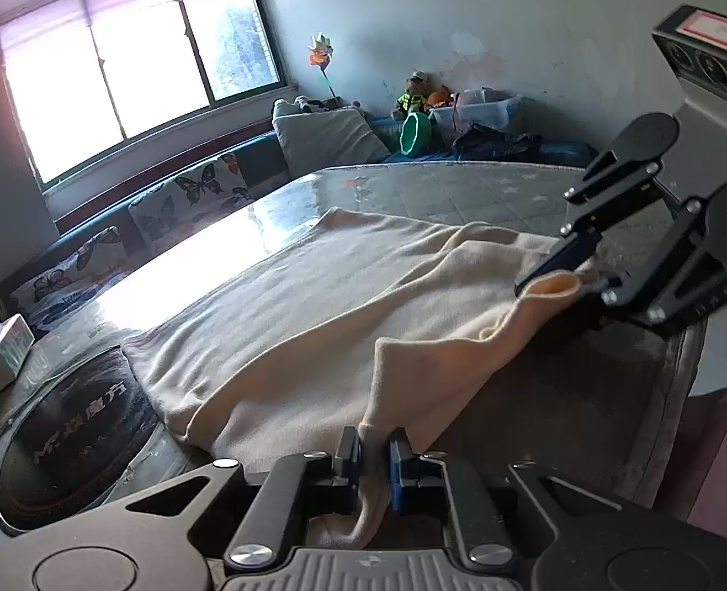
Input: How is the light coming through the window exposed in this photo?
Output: Overexposed, almost pure white
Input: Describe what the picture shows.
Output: Two robot grippers are holding a cream cloth spread over a grey covered surface, with cushions, toys and a bright window in the background.
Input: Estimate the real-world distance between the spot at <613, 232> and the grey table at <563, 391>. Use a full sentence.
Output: As the crow flies, the spot at <613, 232> to the grey table at <563, 391> is 20.2 cm.
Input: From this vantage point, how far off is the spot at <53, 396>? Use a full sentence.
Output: The estimated depth of the spot at <53, 396> from the camera is 32.9 cm.
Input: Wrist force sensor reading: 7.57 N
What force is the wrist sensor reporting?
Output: The wrist sensor is reporting 7.57 N.
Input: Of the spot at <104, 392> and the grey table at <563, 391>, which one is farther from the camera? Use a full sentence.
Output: Of the grey table at <563, 391> and the spot at <104, 392>, the camera is farther from the spot at <104, 392>.
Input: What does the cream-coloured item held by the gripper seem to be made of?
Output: It seems to be made of soft fabric.
